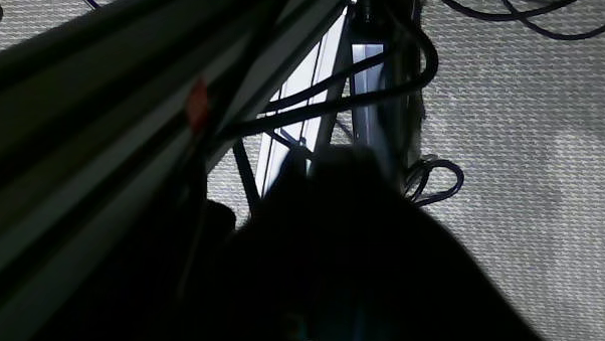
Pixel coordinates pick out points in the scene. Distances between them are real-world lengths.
**Please determine how far apart pixel 541,15 and pixel 498,152 are. Write numbers in words.**
fifteen centimetres

**I want to know how far pixel 498,152 is from the camera. Write numbers in words.**
sixty centimetres

**Looking at this photo, what's the depth of pixel 532,149? Write numbers in words.**
fifty-nine centimetres

**What depth does the camera see pixel 542,256 at? Write numbers in words.**
sixty-five centimetres

**What's the distance from my viewpoint to pixel 541,15? Write numbers in words.**
fifty-two centimetres

**How far does the camera sit from pixel 451,108? Write numbers in words.**
fifty-nine centimetres

**how far away is pixel 567,102 from the camera in this shot
Write numbers in words.**
fifty-five centimetres

